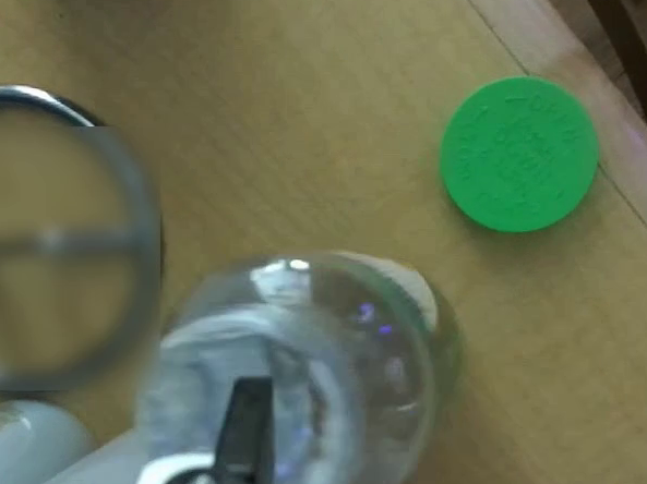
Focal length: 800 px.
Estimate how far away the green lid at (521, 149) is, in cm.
29.6
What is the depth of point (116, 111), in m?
0.340
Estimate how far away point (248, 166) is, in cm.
33.5
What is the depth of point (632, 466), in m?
0.330
